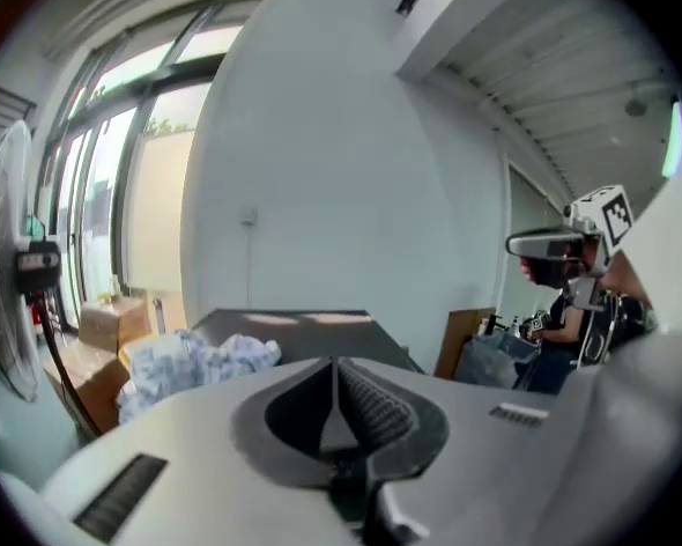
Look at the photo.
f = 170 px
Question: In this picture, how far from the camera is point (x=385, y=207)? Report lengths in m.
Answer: 0.937 m

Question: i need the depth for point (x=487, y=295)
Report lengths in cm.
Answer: 124.3 cm

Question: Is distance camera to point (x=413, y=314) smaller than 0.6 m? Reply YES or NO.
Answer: NO

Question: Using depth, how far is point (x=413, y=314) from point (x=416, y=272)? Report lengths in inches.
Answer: 10.9 in

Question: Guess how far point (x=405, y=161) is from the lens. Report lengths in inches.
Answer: 36.1 in

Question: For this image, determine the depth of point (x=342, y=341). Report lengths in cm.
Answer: 45.7 cm

